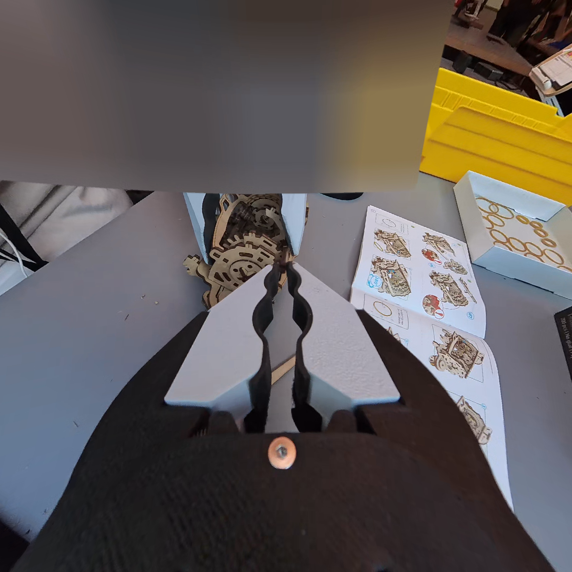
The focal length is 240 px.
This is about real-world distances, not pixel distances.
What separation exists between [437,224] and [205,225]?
1.087ft

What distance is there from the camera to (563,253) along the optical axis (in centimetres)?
36.1

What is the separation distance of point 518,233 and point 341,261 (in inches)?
12.65

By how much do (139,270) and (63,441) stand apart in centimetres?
12.6

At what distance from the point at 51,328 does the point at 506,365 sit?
385 millimetres

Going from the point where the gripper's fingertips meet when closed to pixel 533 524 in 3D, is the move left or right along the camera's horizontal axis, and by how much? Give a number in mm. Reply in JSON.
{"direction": "right", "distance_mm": 168}

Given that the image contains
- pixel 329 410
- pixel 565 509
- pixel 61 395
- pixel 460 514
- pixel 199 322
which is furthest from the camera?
pixel 565 509

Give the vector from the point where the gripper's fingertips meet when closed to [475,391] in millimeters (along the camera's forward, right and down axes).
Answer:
(48, 160, 102)

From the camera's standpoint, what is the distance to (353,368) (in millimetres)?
73

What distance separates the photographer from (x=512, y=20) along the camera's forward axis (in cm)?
290.9

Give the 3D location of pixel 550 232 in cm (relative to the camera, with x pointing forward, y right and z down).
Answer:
(39.1, 43.2, -8.7)

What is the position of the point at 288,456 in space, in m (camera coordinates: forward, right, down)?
(0.052, 0.000, 0.037)

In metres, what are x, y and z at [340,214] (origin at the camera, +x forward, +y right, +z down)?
(0.312, 0.071, -0.094)

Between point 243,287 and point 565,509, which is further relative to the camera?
point 565,509

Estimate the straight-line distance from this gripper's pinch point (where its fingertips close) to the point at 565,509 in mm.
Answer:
265

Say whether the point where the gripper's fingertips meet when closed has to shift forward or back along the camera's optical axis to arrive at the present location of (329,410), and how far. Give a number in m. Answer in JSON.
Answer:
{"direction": "back", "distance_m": 0.083}

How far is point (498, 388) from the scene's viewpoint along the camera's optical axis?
0.206 meters

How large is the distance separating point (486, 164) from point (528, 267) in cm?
20.4

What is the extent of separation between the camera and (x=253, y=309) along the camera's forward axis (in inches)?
3.77

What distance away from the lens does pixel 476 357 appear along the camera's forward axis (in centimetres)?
21.8

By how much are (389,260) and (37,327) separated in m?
0.311

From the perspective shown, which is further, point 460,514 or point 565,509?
point 565,509

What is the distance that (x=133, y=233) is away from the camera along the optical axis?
230 millimetres

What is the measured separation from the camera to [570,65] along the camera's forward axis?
0.769 meters

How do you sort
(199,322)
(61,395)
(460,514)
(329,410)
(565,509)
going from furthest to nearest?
1. (565,509)
2. (61,395)
3. (199,322)
4. (329,410)
5. (460,514)

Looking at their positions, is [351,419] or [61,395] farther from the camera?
[61,395]

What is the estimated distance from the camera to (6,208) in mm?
203
